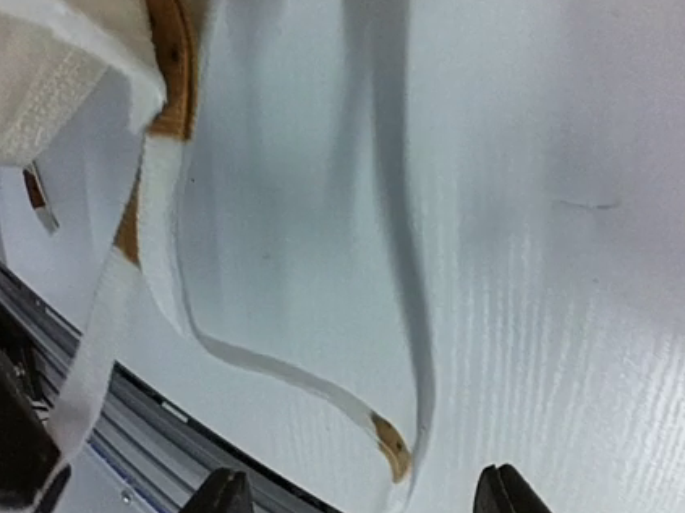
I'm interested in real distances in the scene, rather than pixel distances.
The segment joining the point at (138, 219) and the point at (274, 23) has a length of 11 cm.
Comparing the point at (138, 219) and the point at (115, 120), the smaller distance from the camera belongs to the point at (138, 219).
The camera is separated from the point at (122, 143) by 27 cm.
